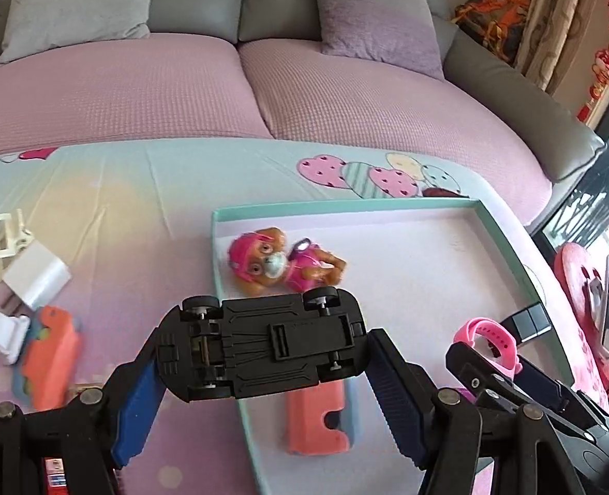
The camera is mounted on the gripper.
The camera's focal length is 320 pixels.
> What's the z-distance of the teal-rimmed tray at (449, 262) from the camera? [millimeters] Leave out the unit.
292
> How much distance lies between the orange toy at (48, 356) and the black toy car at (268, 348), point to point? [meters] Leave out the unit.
0.151
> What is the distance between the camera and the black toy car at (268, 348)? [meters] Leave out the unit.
0.101
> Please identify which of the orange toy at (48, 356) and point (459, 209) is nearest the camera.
orange toy at (48, 356)
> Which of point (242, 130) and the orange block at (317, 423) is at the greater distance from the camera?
point (242, 130)
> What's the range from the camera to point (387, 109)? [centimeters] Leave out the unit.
50.7
